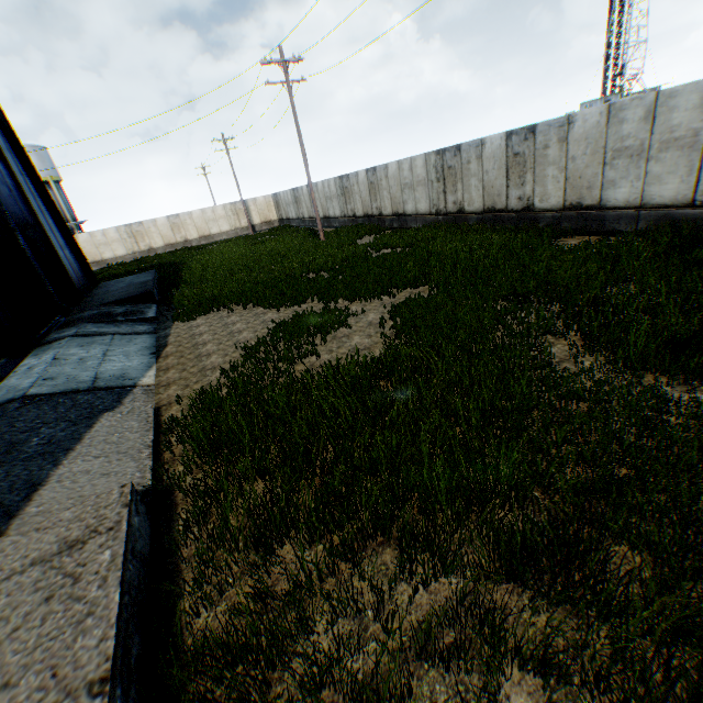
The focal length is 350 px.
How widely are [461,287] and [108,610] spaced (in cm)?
880

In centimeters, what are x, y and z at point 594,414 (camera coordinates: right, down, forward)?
(294, 76, 425)

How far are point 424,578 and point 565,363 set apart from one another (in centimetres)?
416

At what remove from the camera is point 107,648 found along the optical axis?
2412mm

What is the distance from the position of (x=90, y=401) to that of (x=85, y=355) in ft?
10.1

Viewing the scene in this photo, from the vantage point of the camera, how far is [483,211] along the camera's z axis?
617 inches

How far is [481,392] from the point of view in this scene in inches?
195

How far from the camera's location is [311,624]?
2.93 metres

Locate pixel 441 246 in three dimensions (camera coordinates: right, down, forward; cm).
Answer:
(350, -410, 1373)

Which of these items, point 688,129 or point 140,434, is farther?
point 688,129

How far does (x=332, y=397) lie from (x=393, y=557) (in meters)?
2.31

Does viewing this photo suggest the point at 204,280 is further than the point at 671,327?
Yes

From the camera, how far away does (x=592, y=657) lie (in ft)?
7.63

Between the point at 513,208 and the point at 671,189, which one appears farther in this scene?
the point at 513,208

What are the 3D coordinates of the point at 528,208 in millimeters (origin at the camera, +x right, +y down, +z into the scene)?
(6928, -5598, 13727)

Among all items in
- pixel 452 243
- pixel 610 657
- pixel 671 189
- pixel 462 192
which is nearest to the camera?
pixel 610 657

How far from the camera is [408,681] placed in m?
2.36

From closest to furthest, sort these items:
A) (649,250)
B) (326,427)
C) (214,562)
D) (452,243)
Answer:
(214,562) → (326,427) → (649,250) → (452,243)

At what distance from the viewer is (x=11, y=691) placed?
7.51 ft

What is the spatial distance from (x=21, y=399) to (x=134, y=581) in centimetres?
597

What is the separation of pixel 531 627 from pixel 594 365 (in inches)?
162

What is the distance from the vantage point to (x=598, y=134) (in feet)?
35.6

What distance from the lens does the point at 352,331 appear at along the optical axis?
852 centimetres
